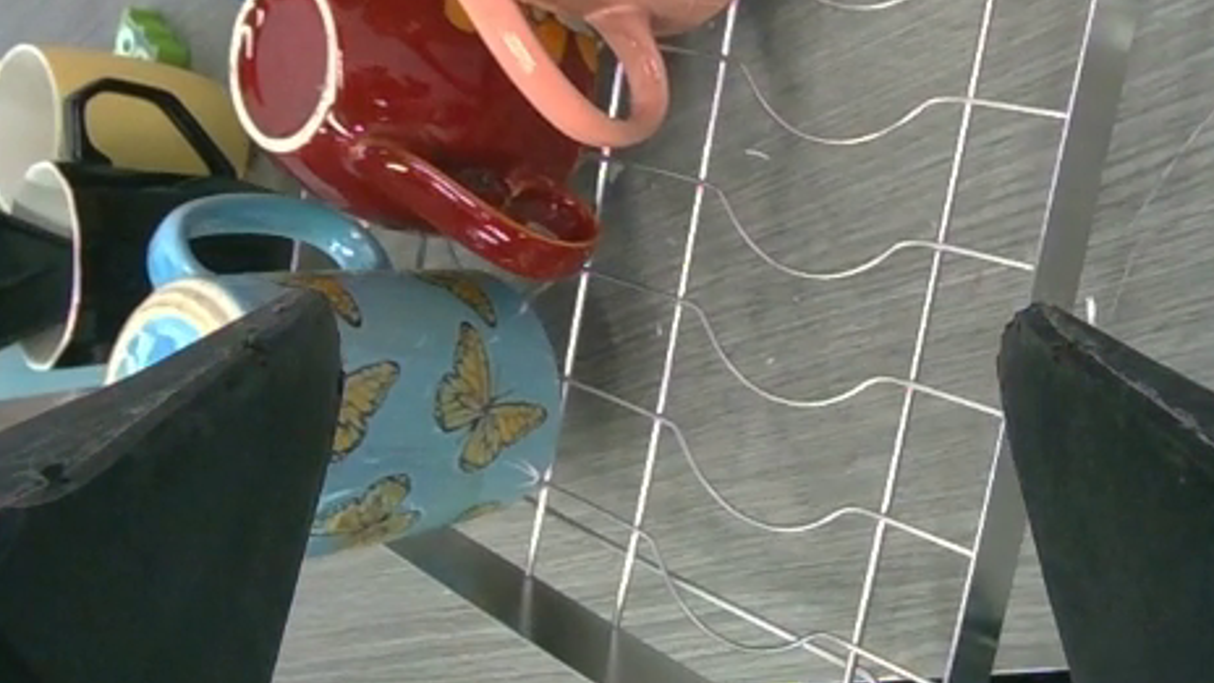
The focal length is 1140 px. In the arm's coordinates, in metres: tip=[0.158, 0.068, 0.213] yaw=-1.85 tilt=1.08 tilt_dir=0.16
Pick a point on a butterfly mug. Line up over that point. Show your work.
Butterfly mug: at (446, 433)
Where the gripper would land: (1148, 286)
Gap right in the image ≈ -0.173 m
Gap up in the image ≈ -0.043 m
Image right, in the arm's axes = (cos(yaw), sin(yaw)) = (cos(-1.85), sin(-1.85)) = (-0.276, -0.961)
Image up, in the arm's axes = (-sin(yaw), cos(yaw)) = (0.961, -0.276)
Move = gap right × image right + gap up × image up = -0.173 × (-0.276, -0.961) + (-0.043) × (0.961, -0.276) = (0.006, 0.178) m
Goal = tip + move = (0.158, 0.068) + (0.006, 0.178) = (0.164, 0.246) m
Length of the move = √(0.006² + 0.178²) = 0.178 m
Lined up to begin with (within 0.02 m)? 0.178 ≥ 0.02, so no
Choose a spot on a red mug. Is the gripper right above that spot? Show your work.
Red mug: at (383, 111)
Where the gripper would land: (1148, 286)
Gap right in the image ≈ -0.178 m
Gap up in the image ≈ 0.052 m
Image right, in the arm's axes = (cos(yaw), sin(yaw)) = (cos(-1.85), sin(-1.85)) = (-0.276, -0.961)
Image up, in the arm's axes = (-sin(yaw), cos(yaw)) = (0.961, -0.276)
Move = gap right × image right + gap up × image up = -0.178 × (-0.276, -0.961) + 0.052 × (0.961, -0.276) = (0.099, 0.157) m
Goal = tip + move = (0.158, 0.068) + (0.099, 0.157) = (0.257, 0.225) m
Length of the move = √(0.099² + 0.157²) = 0.186 m
Lined up (within 0.02 m)? 0.186 ≥ 0.02, so no
